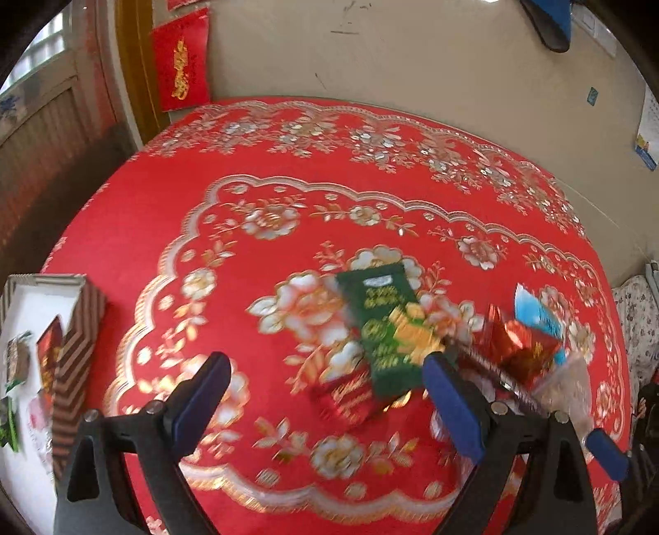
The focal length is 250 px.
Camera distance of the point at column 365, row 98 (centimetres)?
The camera is 40.8 centimetres from the point at column 365, row 98.
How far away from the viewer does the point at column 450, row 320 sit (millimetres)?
176 millimetres.
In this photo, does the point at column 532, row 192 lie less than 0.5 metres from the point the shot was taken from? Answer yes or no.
yes
